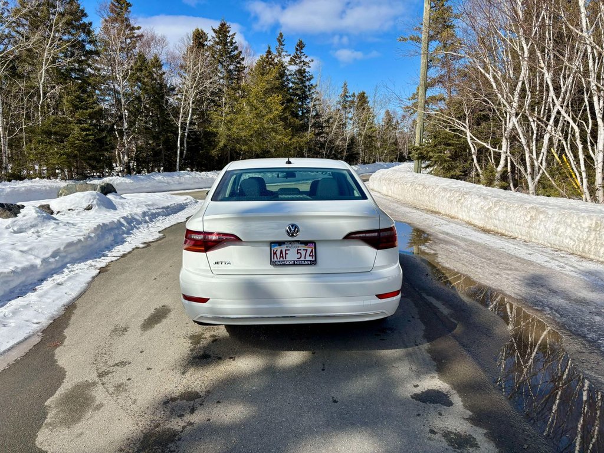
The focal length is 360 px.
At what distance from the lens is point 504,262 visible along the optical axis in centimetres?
550

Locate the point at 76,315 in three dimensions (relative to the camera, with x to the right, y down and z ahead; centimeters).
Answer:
(-240, 95, 381)

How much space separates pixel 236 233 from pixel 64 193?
12581mm

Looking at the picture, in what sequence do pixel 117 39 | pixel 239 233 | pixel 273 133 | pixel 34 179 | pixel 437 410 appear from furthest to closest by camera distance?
pixel 273 133 > pixel 117 39 > pixel 34 179 > pixel 239 233 > pixel 437 410

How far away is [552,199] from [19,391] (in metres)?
9.30

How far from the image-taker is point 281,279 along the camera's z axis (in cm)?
275

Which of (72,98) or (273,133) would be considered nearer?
(72,98)

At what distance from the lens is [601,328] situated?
11.0ft

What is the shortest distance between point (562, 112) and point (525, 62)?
2.34 metres

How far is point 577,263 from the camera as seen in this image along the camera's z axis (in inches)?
208

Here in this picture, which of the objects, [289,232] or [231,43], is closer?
[289,232]

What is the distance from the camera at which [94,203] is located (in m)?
9.27

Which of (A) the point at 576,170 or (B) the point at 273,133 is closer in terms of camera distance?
(A) the point at 576,170

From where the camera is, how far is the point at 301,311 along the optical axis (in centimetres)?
277

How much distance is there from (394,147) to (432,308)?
70997 mm

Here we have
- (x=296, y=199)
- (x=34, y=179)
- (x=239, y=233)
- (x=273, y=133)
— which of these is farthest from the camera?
(x=273, y=133)

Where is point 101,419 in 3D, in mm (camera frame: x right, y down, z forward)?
(-1269, 1217, 2262)

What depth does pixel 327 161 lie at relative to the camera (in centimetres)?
438

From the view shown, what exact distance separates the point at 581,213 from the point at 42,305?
7693 mm

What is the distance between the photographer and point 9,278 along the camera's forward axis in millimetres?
4395

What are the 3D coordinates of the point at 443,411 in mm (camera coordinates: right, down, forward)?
(910, 1192, 2307)

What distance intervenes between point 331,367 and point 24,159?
28554 millimetres

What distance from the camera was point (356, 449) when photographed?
2000 mm
